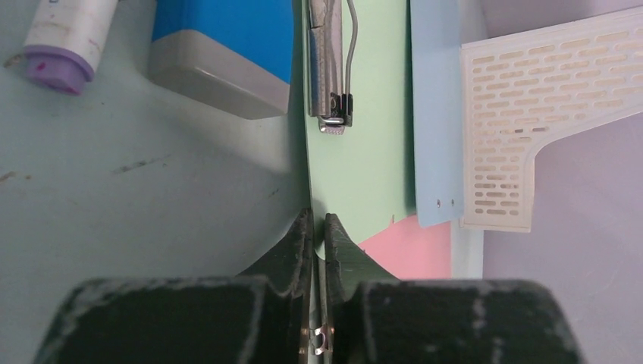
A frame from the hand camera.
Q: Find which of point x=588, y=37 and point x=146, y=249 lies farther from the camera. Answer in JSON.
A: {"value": "point x=588, y=37"}
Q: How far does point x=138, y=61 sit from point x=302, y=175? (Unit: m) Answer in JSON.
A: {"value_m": 0.084}
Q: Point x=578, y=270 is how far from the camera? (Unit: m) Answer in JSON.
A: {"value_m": 0.637}
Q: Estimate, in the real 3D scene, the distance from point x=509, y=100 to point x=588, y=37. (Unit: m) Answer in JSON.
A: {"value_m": 0.099}
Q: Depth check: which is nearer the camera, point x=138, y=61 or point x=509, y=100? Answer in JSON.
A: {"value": "point x=138, y=61"}
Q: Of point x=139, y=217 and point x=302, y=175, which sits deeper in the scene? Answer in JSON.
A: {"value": "point x=302, y=175"}
